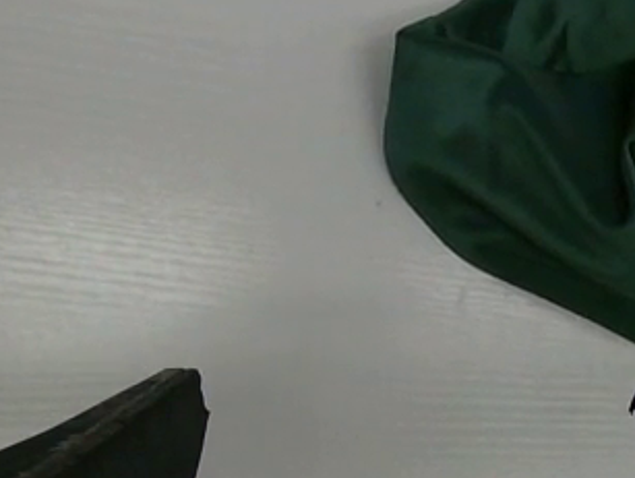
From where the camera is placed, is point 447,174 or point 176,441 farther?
point 447,174

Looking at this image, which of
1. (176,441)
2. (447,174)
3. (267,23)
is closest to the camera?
(176,441)

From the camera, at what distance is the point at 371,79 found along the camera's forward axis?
1.038ft

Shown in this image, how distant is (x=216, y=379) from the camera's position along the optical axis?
0.303m

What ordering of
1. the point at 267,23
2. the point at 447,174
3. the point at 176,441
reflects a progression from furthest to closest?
1. the point at 267,23
2. the point at 447,174
3. the point at 176,441

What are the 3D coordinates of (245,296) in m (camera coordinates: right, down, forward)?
(-0.026, 0.022, 0.306)

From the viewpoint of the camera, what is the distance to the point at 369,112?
315 millimetres

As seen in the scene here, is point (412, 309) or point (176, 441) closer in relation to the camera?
point (176, 441)

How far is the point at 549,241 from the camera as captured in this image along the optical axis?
10.73 inches

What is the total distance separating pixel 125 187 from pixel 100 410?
18.9 cm

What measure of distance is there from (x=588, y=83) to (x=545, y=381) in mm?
118

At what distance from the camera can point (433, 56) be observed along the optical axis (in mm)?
291

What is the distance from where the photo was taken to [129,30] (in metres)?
0.309

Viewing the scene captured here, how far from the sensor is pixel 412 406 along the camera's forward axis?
1.013ft

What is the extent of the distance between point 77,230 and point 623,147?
190mm

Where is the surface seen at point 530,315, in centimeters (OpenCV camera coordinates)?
(8.5, 3.1, 31.6)

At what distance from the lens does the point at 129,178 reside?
12.02 inches

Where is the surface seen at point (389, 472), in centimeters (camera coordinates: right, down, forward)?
(2.8, 9.0, 30.6)

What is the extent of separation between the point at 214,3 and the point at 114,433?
22.7 cm

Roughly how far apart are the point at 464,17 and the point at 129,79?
0.415 ft

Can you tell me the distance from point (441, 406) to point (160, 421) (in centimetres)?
19.5

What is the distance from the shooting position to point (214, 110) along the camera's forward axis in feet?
1.016

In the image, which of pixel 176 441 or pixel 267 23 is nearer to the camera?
pixel 176 441
